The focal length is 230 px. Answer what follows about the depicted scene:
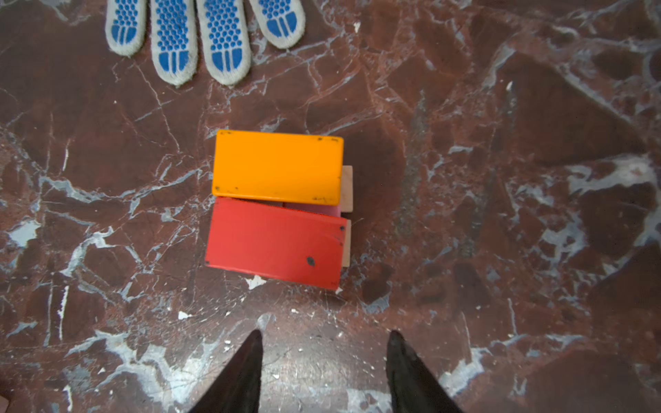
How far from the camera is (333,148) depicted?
4.08 inches

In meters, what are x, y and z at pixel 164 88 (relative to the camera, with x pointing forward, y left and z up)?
(0.155, 0.105, 0.074)

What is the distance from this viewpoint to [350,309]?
0.143m

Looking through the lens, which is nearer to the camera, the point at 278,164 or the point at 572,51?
the point at 278,164

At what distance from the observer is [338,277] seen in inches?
3.95

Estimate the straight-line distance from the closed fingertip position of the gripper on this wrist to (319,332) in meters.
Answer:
0.053

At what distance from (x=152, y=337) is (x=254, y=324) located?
0.066 m

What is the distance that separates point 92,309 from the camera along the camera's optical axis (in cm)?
14.9

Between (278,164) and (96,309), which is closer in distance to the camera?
(278,164)

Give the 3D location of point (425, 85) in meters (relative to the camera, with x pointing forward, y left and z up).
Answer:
(0.148, -0.066, 0.073)

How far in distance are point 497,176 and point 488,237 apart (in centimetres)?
3.6

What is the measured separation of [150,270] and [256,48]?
0.496 ft

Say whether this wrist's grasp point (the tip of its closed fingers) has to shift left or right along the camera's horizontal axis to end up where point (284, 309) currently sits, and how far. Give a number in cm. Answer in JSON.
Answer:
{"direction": "left", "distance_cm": 2.2}

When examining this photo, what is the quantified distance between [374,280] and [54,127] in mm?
231

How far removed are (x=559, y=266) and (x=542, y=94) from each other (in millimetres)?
100

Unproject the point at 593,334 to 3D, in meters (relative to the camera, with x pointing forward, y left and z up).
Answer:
(0.137, -0.160, -0.069)

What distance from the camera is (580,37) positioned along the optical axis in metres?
0.146

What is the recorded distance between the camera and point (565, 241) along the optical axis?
0.460 feet

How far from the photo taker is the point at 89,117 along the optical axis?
15.6 centimetres

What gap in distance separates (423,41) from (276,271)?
0.159 m

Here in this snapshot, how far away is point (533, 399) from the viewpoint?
13.6cm

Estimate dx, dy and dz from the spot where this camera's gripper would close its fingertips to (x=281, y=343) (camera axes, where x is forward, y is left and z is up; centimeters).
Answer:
(4.9, 2.4, -2.7)

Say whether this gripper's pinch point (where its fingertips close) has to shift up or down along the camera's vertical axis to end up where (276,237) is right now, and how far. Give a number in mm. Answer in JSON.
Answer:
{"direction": "up", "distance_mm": 38}

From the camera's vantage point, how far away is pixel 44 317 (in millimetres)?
151
